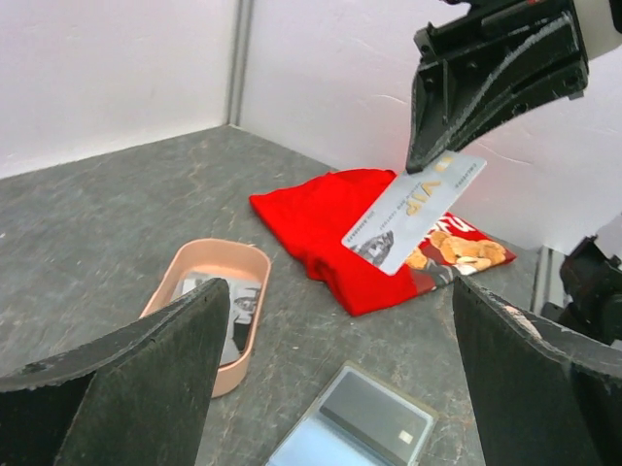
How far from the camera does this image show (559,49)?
0.767 feet

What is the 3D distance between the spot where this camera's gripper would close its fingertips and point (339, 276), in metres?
0.370

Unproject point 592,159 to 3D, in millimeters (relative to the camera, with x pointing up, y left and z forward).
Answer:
(123, -471, 664)

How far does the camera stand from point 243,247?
0.505 m

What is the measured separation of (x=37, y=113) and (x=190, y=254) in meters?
0.356

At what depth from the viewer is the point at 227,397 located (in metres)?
0.377

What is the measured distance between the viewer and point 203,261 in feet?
1.664

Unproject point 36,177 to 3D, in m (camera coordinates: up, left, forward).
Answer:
(0.079, 0.387, 0.623)

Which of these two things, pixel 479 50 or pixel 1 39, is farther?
pixel 1 39

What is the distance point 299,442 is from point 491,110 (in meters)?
0.288

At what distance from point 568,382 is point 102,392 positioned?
0.260ft

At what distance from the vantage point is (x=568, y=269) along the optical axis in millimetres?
470

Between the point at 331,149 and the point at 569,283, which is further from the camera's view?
the point at 331,149

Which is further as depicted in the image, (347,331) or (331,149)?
(331,149)

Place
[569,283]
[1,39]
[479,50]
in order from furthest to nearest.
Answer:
[1,39], [569,283], [479,50]

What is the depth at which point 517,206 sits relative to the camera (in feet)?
2.482

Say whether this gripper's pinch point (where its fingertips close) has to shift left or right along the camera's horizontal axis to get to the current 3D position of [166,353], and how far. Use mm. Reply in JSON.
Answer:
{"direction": "left", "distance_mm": 43}

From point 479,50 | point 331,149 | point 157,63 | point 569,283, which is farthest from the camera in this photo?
point 331,149

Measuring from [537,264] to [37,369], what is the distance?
30.00 inches

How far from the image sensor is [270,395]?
1.265ft

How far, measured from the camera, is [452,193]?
0.229 metres

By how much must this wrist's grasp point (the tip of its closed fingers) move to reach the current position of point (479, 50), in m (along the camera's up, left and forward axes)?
(0.135, -0.097, 0.110)

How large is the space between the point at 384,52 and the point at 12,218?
0.639m

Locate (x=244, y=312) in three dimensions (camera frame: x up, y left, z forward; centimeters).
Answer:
(-8.4, 7.0, 45.4)

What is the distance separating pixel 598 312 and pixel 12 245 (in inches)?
25.43

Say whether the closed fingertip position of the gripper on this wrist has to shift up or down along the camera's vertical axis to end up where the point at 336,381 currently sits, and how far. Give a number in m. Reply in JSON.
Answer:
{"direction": "down", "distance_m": 0.121}

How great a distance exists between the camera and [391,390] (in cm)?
39.6
